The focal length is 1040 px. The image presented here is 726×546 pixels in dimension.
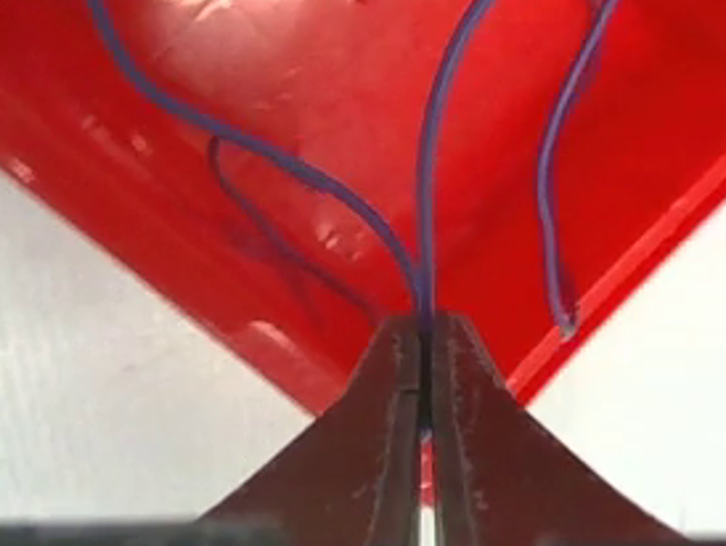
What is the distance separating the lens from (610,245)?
0.742 ft

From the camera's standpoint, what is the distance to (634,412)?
29.7cm

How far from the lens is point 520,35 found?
0.24 meters

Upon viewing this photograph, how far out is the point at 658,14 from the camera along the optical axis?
23.3cm

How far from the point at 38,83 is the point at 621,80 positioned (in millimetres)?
149

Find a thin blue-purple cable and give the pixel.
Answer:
(438,80)

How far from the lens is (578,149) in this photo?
0.25 metres

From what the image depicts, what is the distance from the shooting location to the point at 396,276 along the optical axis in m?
0.25

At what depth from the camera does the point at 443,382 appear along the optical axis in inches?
4.52

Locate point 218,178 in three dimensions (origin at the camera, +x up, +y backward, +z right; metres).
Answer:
(0.021, -0.228, -0.031)

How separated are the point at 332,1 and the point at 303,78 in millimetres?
18

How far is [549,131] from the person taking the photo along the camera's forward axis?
0.804 ft

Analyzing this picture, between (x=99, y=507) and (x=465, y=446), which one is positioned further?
(x=99, y=507)

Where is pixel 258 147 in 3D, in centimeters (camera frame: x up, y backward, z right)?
(2.8, -22.8, -2.3)

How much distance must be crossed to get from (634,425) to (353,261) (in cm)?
10.9

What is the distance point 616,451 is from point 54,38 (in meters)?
0.19

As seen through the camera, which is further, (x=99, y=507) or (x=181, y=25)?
(x=99, y=507)

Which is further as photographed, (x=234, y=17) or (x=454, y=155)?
(x=454, y=155)
